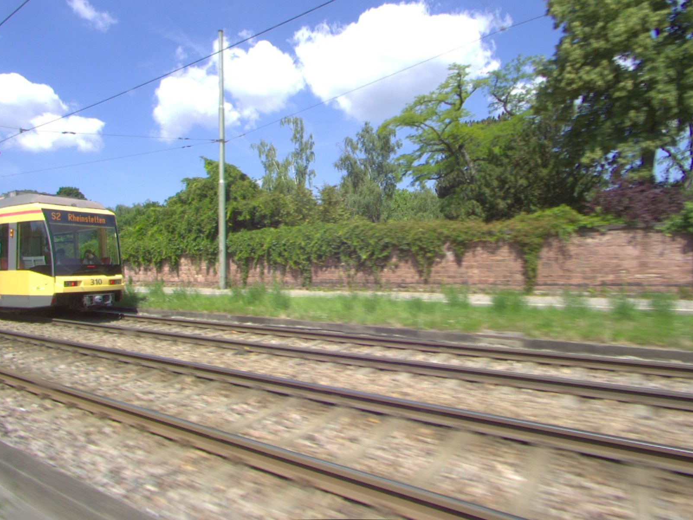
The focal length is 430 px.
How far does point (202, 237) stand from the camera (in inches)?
838

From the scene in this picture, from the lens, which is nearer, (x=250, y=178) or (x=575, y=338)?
(x=575, y=338)

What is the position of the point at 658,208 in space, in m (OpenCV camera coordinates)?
(9.04, -1.43, 12.44)

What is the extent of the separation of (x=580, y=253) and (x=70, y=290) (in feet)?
47.8

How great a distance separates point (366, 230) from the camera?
16.6 meters

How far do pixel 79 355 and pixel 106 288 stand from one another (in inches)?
182

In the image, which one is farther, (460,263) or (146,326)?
(460,263)

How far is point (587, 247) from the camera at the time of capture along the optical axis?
519 inches

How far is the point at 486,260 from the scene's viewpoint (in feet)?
48.1

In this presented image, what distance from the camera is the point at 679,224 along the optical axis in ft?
39.1

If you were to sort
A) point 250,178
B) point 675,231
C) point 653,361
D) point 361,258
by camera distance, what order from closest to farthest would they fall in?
point 653,361 < point 675,231 < point 361,258 < point 250,178

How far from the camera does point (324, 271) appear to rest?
1791 cm

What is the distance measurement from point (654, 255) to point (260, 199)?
15.5 m

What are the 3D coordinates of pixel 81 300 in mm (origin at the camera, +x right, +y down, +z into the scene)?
(-7277, 1065, 11609)

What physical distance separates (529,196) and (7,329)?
23.8 m

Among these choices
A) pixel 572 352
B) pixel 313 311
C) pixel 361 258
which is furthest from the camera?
pixel 361 258

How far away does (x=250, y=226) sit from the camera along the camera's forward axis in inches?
803

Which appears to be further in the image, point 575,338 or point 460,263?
point 460,263

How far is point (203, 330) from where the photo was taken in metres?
9.81

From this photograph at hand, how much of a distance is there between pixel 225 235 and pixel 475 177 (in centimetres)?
1481

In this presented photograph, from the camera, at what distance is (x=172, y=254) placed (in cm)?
2199

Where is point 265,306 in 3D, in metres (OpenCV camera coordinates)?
(-2.17, 1.18, 11.32)

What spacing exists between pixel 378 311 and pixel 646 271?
8730 millimetres
